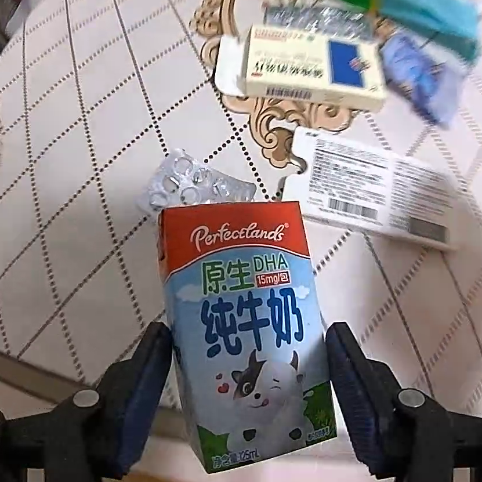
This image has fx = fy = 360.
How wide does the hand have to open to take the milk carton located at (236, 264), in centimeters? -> 4.7 cm
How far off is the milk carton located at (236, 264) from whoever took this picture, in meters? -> 0.113 m
